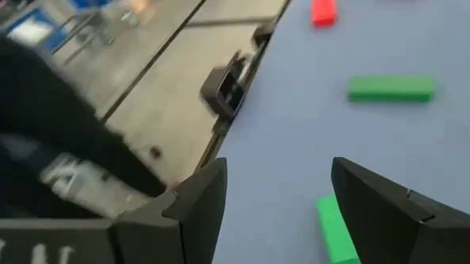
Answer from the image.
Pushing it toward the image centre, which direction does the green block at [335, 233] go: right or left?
Left
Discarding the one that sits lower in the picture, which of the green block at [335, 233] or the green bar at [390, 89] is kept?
The green bar
